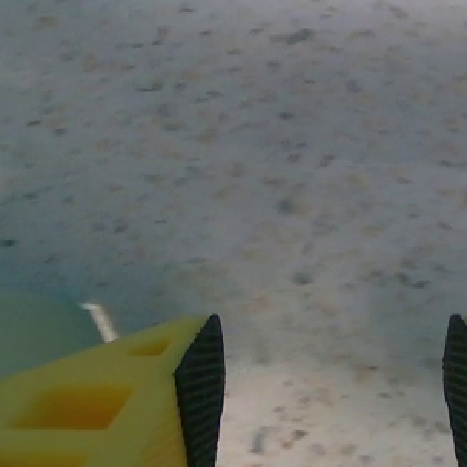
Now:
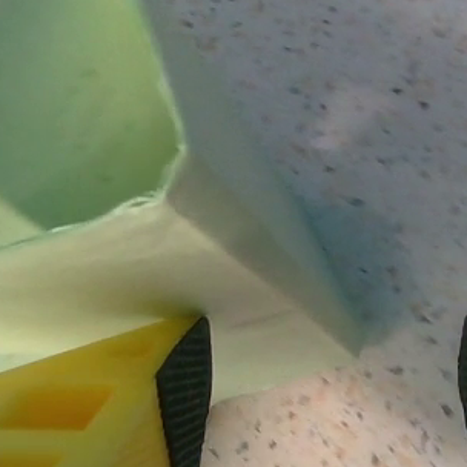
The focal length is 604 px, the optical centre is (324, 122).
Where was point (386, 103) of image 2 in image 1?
[25, 138]
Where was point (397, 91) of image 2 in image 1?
[34, 123]
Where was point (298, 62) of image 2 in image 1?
out of view
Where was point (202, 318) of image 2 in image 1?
on the gripper
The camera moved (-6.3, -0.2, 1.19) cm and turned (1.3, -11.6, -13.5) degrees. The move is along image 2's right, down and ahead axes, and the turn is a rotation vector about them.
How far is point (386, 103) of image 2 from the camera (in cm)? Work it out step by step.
Match in image 1: (25, 138)
Lens distortion: small
With the camera's turn undone = (25, 138) rotated by (-1.3, 11.6, 13.5) degrees = (167, 99)
Parallax in x = 167 − 386 = -219 px
Pixels from centre = 167 − 324 = -157 px
Depth = (focal length × move right − pixels from centre × move ahead) ÷ parallax = (604 × (-6.3) − (-157) × 1.19) ÷ (-219) = (-3805.2 − (-186.83)) ÷ (-219) = -3618.37 ÷ (-219) = 16.5 cm
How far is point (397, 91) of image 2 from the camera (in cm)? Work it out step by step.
Match in image 1: (34, 123)
Lens distortion: small
With the camera's turn undone = (34, 123) rotated by (-1.3, 11.6, 13.5) degrees = (178, 87)
Parallax in x = 178 − 397 = -219 px
Pixels from centre = 178 − 324 = -146 px
Depth = (focal length × move right − pixels from centre × move ahead) ÷ parallax = (604 × (-6.3) − (-146) × 1.19) ÷ (-219) = (-3805.2 − (-173.74)) ÷ (-219) = -3631.46 ÷ (-219) = 16.6 cm
